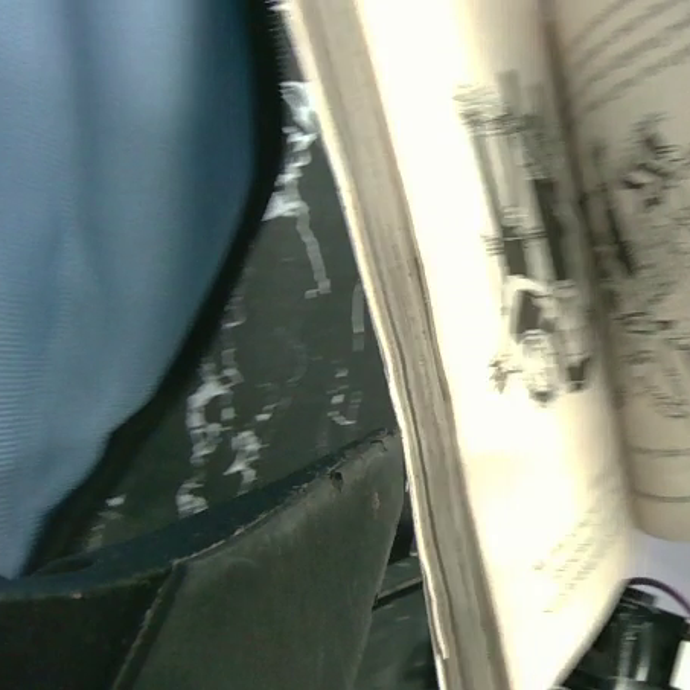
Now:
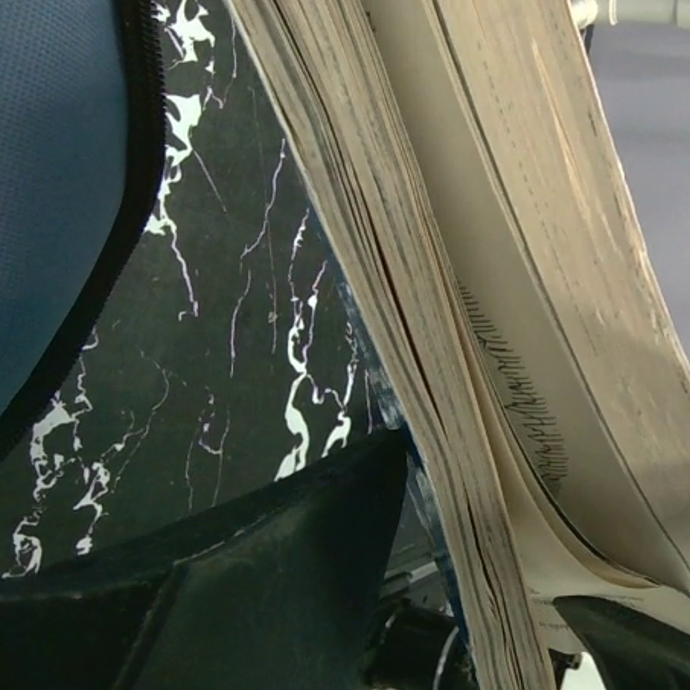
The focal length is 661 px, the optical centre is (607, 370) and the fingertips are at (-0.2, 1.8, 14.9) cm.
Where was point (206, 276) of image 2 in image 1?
[333, 254]
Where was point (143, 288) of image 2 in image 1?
[277, 268]
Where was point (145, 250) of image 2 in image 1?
[277, 232]
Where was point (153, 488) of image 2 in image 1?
[297, 454]
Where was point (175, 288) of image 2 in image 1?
[304, 268]
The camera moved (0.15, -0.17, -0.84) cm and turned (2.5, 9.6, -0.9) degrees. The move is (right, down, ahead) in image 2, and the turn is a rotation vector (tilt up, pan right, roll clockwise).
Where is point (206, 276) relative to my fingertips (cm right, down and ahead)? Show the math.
In image 1: (333, 254)
Lens distortion: small, but the shift is too small to rely on once the turn is undone
Depth ≈ 30.4 cm
Right of the camera ≈ -18.7 cm
Down from the camera ≈ -4.4 cm
Offset = (right, down, depth) - fingertips = (-18.7, -4.4, 30.4) - (-0.2, 1.8, 14.9) = (-18.5, -6.2, 15.5) cm
Would the fingertips close on that exact spot? no
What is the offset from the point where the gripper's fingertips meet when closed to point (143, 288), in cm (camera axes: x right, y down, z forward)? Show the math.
In image 1: (277, 268)
Lens distortion: small, but the shift is too small to rely on once the turn is undone
Depth ≈ 27.4 cm
Right of the camera ≈ -19.5 cm
Down from the camera ≈ -3.4 cm
Offset = (right, down, depth) - fingertips = (-19.5, -3.4, 27.4) - (-0.2, 1.8, 14.9) = (-19.3, -5.2, 12.5) cm
Would the fingertips close on that exact spot? no
